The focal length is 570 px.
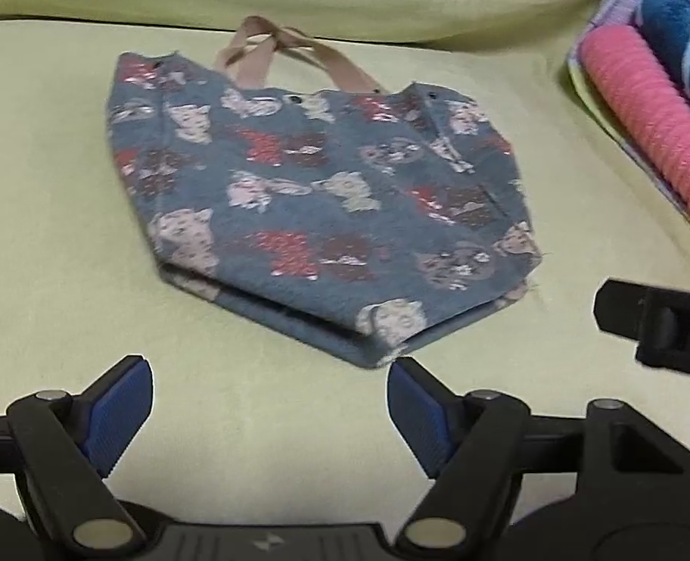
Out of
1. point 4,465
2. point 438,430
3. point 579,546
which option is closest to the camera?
point 579,546

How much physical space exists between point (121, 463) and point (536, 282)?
31.4 centimetres

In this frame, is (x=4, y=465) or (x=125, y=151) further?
(x=125, y=151)

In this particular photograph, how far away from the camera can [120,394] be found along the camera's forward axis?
0.400 ft

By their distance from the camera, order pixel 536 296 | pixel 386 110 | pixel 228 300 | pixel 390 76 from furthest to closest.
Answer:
pixel 390 76, pixel 386 110, pixel 536 296, pixel 228 300

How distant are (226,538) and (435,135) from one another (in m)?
0.46

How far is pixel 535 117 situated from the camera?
653 millimetres

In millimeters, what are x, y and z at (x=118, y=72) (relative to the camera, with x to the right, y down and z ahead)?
(-183, -170, 417)

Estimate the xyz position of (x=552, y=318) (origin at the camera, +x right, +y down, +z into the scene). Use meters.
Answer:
(0.151, 0.028, 0.392)

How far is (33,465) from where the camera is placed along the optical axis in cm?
7.4

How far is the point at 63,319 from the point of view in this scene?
29.5 cm

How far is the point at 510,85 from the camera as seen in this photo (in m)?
0.71

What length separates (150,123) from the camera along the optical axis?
0.37 m

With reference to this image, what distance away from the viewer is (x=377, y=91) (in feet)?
1.83

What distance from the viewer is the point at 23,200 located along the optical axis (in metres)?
0.35

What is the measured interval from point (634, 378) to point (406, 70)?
45.0 centimetres

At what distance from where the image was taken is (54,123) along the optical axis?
422 millimetres

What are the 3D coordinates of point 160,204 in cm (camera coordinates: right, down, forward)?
(-10.8, -4.5, 32.0)

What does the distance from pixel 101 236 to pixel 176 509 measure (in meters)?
0.19

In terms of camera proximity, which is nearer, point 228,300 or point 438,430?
point 438,430

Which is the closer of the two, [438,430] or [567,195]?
[438,430]

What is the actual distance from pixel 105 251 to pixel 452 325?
22.4cm

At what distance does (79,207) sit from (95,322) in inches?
4.15
